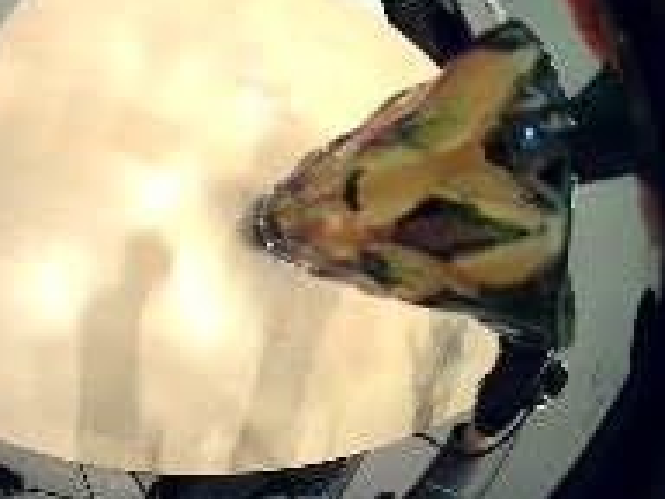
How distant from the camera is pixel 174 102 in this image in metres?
0.26

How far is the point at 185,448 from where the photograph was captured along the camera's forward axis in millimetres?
236

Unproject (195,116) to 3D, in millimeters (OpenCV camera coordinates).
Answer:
(-149, -162, 269)

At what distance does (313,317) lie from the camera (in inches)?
13.39

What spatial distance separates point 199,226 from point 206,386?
185 mm

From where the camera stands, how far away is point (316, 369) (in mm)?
343

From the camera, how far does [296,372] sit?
0.33 metres

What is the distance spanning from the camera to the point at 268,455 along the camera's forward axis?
305 mm

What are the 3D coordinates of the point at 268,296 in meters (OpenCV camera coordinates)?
(-0.071, 0.055, 0.309)

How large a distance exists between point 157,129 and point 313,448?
0.47m

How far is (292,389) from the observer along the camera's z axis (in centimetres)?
32.4

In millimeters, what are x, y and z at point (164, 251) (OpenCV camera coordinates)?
(-172, 3, 245)

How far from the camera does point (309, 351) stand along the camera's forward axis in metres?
0.34

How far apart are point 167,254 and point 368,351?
30.0 cm

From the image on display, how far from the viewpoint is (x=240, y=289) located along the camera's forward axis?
290 mm
